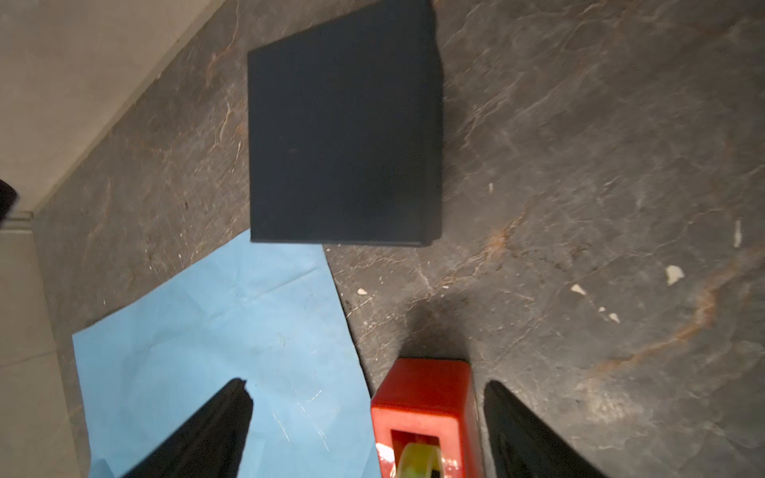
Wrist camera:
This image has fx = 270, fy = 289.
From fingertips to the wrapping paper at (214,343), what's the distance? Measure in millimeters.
Roughly 315mm.

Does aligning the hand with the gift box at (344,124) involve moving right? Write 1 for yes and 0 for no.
0

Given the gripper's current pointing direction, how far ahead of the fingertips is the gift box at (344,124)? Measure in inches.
Still 4.4in.

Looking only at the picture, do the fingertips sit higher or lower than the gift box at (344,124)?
In the picture, the fingertips appear lower than the gift box at (344,124).

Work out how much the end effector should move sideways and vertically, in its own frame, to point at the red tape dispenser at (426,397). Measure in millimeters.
Move the gripper 35mm to the right and 72mm down.

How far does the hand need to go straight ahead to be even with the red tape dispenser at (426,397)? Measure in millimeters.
48mm ahead.

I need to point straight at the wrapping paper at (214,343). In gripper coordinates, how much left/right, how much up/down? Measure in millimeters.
Aligning the claw with the wrapping paper at (214,343) in the tool frame takes 194mm to the left and 170mm down.

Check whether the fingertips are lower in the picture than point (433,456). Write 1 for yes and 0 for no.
0.

